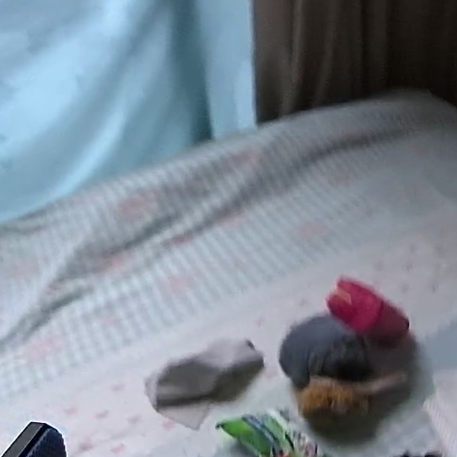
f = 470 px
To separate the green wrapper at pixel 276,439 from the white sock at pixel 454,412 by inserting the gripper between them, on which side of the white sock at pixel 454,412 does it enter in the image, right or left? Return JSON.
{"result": "left"}
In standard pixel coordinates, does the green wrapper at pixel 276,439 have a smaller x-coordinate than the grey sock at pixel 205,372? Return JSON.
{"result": "no"}
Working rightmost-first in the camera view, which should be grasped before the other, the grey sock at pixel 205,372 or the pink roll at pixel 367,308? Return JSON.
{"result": "the pink roll"}
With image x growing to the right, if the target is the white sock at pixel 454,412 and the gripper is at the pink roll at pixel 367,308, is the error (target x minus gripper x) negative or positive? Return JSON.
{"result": "positive"}
